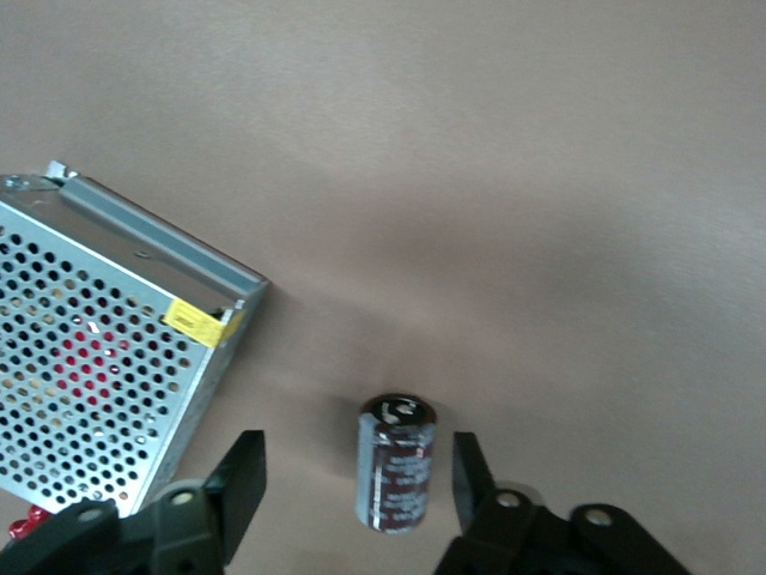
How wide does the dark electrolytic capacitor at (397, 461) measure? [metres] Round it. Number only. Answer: 0.03
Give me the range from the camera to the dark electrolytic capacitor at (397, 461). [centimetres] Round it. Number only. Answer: 17
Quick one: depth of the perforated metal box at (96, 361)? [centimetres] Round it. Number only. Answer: 16
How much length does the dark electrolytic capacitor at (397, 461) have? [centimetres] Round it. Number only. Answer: 5
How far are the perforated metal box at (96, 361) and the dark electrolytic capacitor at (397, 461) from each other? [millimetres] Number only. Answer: 113
